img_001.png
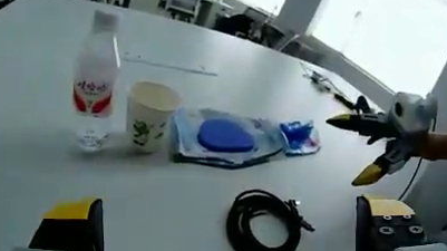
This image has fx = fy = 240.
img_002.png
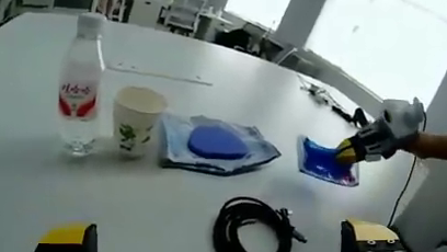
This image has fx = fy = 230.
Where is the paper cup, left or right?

left

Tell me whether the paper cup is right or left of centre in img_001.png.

left

